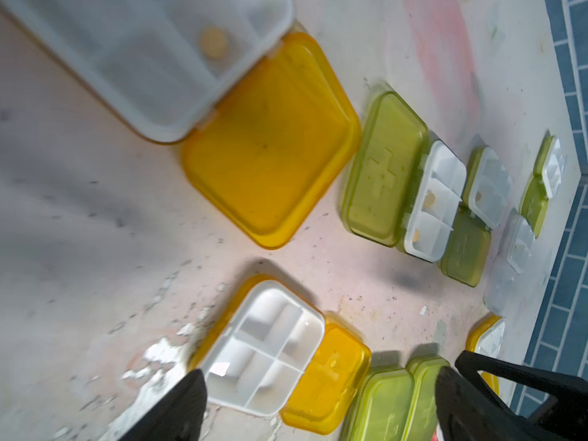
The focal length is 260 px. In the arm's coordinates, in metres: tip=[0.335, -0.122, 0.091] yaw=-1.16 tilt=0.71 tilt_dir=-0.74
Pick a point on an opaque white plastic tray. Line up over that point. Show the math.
Opaque white plastic tray: at (254, 364)
Spot straight below the gripper: (240, 294)
Error right in the image ~ 0.004 m
Error up in the image ~ -0.045 m
Image right, in the arm's axes = (cos(yaw), sin(yaw)) = (cos(-1.16), sin(-1.16)) = (0.399, -0.917)
Image up, in the arm's axes = (-sin(yaw), cos(yaw)) = (0.917, 0.399)
Move = error right * image right + error up * image up = 0.004 * (0.399, -0.917) + (-0.045) * (0.917, 0.399) = (-0.040, -0.022) m
Goal = tip + move = (0.335, -0.122) + (-0.040, -0.022) = (0.295, -0.144) m
Length of the move = sqrt((-0.040)**2 + (-0.022)**2) = 0.046 m
Lined up to begin with (within 0.02 m)? 0.046 >= 0.02, so no
